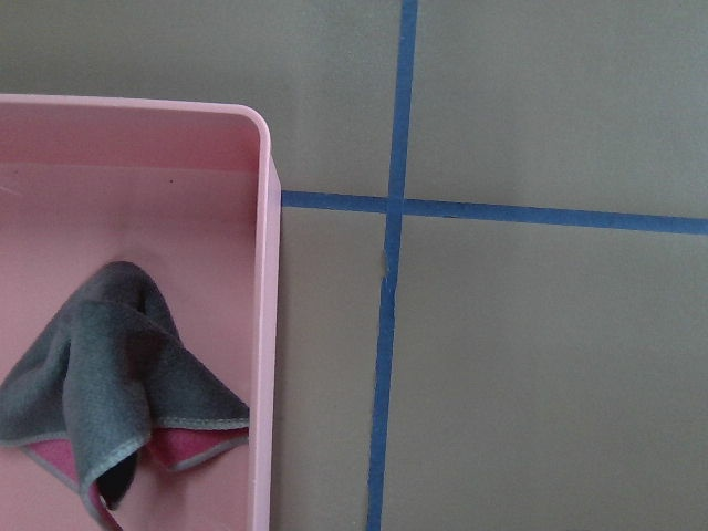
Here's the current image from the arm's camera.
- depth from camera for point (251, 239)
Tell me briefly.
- The distance between the lens and point (251, 239) is 32.4 centimetres.
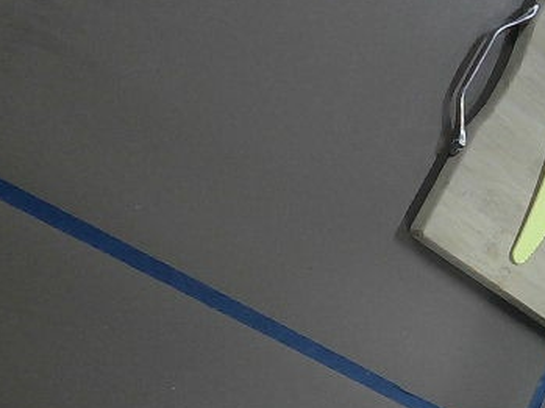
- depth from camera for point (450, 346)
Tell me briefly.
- The distance between the lens and point (450, 346) is 45.9 centimetres.
